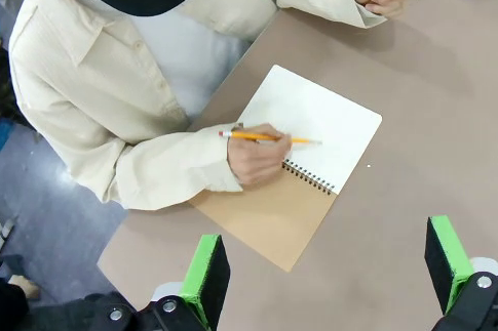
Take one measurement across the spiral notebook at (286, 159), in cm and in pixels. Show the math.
Physical size: about 28.0 cm
Edge pixels: (239, 239), (328, 90)
Size in pixels = sqrt((328 - 239)^2 + (239 - 90)^2) = 174 px
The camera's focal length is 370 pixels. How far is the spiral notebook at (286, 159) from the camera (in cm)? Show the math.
Distance from the camera = focal length * physical size / size in pixels = 370 * 28.0 / 174 = 59.5 cm
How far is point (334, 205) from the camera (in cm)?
54.9
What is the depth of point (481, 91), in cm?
55.0
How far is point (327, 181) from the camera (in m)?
0.561
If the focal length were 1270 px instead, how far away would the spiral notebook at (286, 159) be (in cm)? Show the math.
Distance from the camera = focal length * physical size / size in pixels = 1270 * 28.0 / 174 = 204.4 cm
